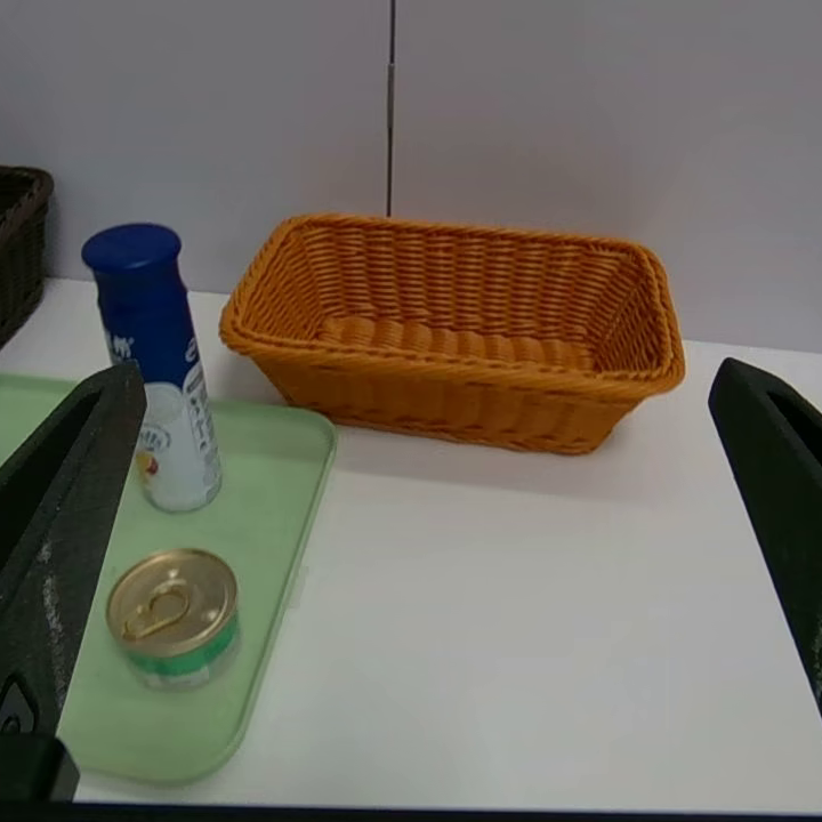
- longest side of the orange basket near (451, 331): 29 centimetres.
